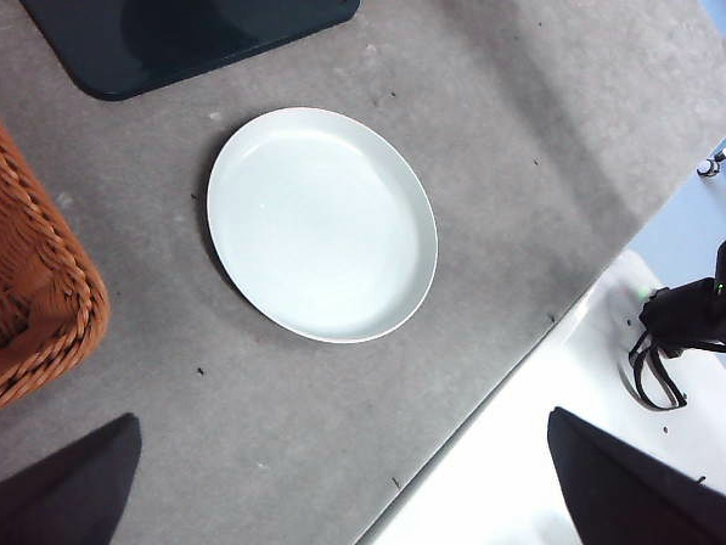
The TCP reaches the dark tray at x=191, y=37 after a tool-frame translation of 12 cm left, 10 cm up and 35 cm forward.
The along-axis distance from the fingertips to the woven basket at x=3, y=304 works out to 18 cm.
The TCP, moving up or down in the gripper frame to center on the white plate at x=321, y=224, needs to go 3 cm down.
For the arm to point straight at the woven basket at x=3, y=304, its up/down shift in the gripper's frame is 4 cm down.
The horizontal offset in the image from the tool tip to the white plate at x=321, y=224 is 2 cm left.
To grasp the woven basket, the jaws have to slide left.
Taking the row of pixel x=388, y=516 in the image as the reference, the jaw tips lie above it.
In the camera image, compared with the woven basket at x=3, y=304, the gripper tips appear lower.
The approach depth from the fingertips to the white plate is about 31 cm.
